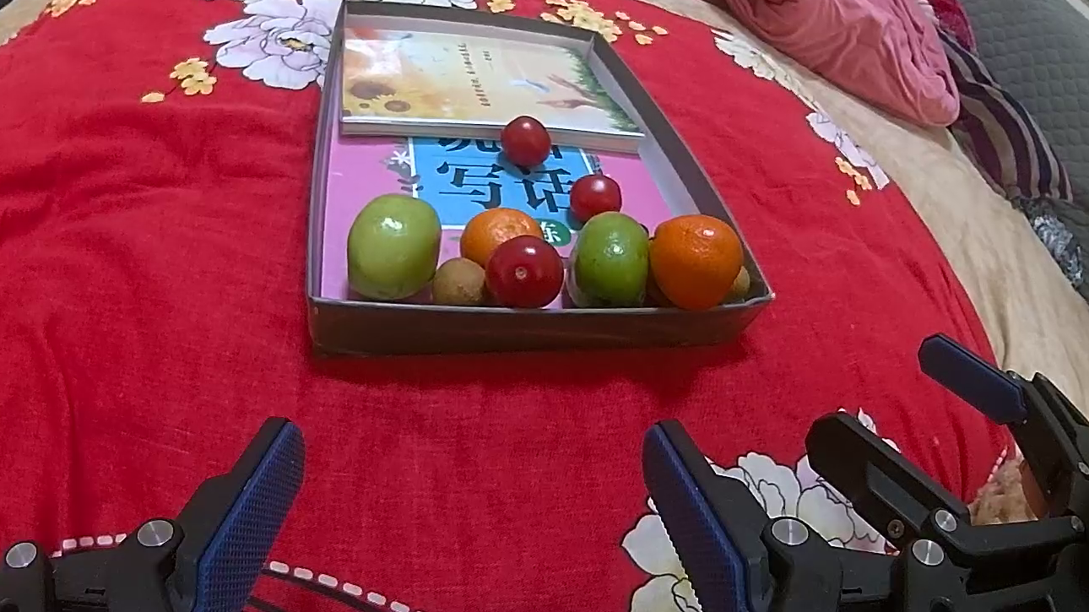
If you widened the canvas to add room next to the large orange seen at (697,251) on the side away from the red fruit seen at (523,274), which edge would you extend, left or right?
Right
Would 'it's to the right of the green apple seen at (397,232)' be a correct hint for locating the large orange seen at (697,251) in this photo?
Yes
